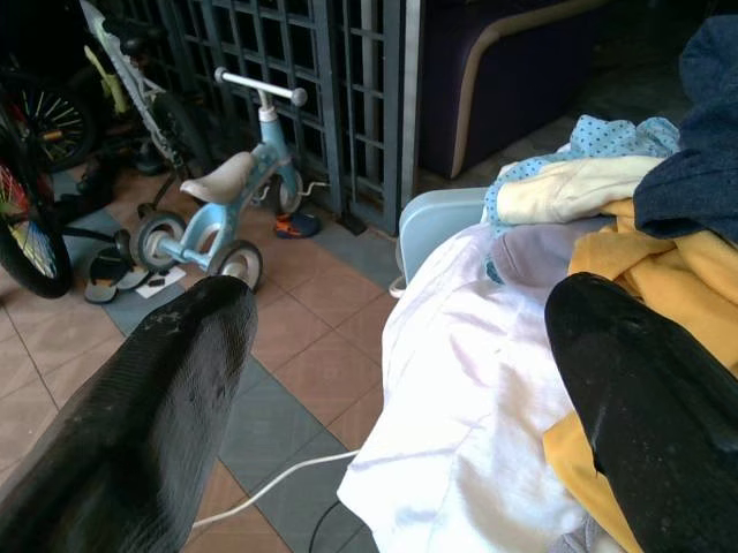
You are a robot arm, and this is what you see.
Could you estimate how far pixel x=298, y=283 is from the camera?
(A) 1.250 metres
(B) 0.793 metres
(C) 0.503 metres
A
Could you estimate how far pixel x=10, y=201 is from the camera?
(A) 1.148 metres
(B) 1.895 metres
A
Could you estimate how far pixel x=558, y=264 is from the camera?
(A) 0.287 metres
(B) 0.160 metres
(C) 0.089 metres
A
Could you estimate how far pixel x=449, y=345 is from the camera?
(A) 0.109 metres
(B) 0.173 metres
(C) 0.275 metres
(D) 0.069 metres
C
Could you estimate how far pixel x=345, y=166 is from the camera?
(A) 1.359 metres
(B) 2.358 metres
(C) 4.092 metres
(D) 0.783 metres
A
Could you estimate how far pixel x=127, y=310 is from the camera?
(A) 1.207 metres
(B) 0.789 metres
A
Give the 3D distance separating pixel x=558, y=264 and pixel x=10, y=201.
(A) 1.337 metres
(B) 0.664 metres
A
